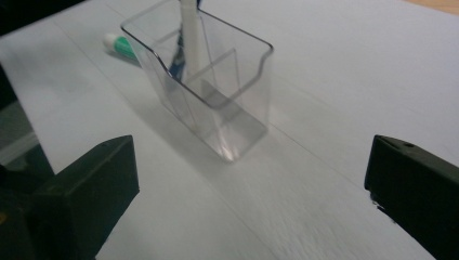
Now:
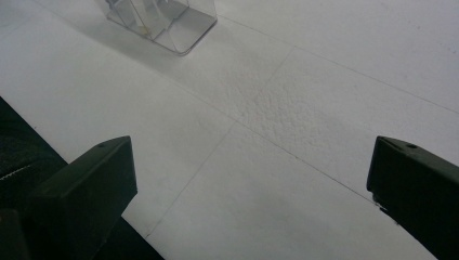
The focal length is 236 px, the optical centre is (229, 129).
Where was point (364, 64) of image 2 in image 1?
hidden
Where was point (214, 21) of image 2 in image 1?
[265, 129]
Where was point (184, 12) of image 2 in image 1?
[237, 114]
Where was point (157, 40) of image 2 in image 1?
[206, 139]
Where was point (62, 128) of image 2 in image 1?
hidden
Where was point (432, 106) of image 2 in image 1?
out of view
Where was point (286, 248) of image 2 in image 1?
out of view
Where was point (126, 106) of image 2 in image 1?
[165, 210]
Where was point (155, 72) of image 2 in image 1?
[200, 176]
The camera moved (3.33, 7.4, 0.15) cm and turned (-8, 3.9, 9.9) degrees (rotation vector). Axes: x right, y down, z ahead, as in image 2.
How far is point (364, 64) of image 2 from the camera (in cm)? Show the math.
Same point in image 1: hidden, so can't triangulate
Depth by eye: about 19.8 cm
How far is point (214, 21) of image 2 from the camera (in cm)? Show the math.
Same point in image 1: (265, 129)
Lens distortion: small
With the camera's turn undone = (265, 129) rotated by (8, -3.9, -9.9) degrees = (246, 91)
Shift in y = 91 - 21 = 70 px
Pixels from centre = 91 - 129 = -38 px
Depth = (focal length * move down - pixels from centre * move ahead) / shift = (236 * 7.4 - (-38) * 0.15) / 70 = (1746.4 - (-5.7)) / 70 = 1752.1 / 70 = 25.0 cm
